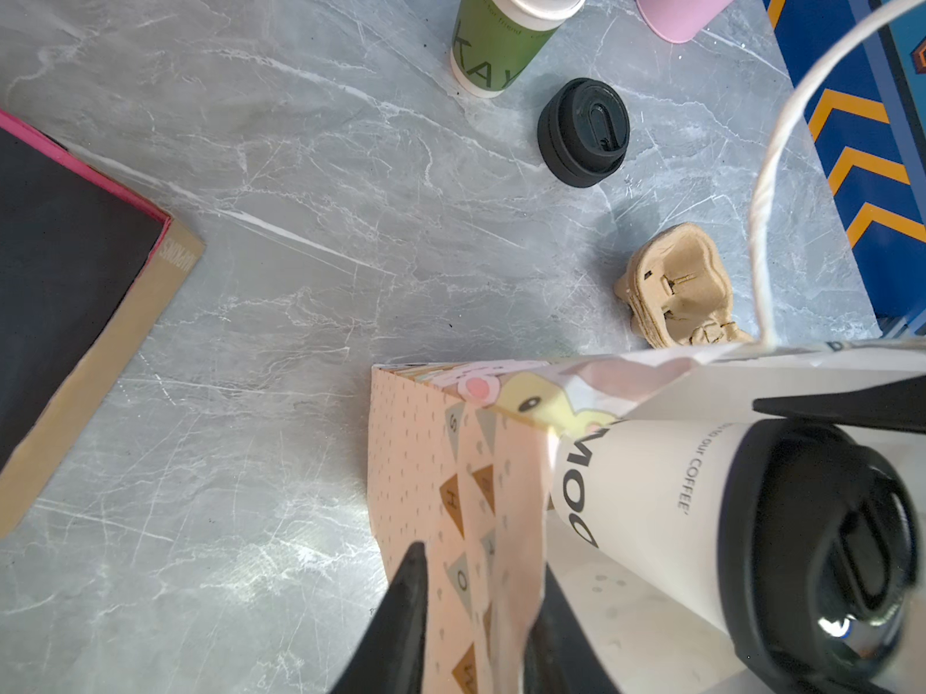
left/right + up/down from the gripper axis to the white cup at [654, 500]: Right by 72 mm, down by 36 mm.
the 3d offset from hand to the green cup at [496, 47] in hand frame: Right by 17 mm, up by 142 mm, forward by 307 mm.
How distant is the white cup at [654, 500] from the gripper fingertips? Around 94 mm.
